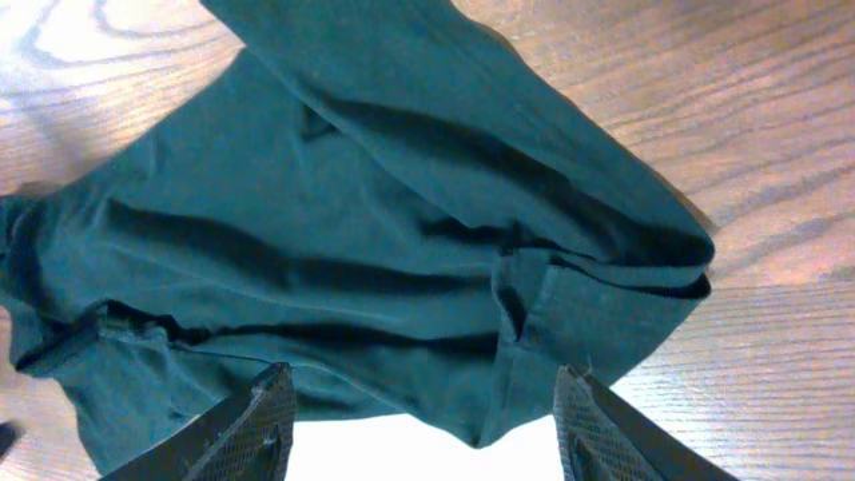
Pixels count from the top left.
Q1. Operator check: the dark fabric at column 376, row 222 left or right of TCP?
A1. The dark fabric? left.

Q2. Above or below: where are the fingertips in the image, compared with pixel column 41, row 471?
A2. In the image, the fingertips are above pixel column 41, row 471.

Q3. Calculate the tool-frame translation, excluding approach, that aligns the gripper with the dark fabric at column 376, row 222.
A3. Move the gripper 31 mm left and 31 mm down.

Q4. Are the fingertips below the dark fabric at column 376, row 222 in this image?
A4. Yes.

